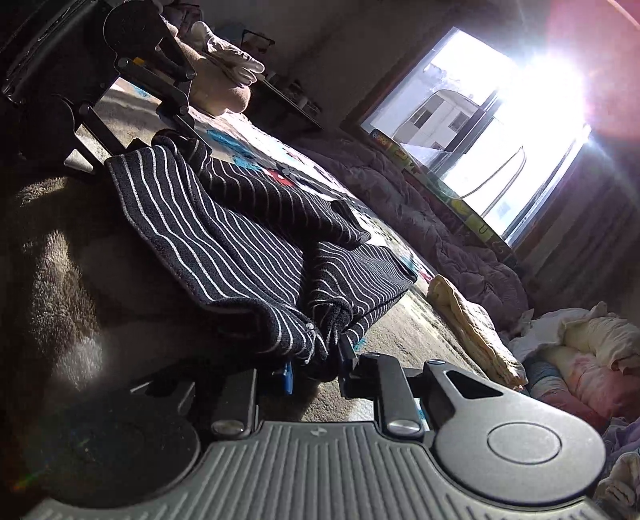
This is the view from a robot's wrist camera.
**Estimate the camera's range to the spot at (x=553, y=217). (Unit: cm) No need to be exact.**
141

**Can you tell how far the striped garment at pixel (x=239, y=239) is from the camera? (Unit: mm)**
192

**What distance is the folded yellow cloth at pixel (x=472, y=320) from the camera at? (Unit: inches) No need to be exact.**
20

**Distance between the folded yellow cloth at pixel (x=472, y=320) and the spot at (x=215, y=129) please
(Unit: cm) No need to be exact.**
57

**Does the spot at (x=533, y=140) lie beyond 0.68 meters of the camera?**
Yes.

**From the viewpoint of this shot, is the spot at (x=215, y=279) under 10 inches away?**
Yes.

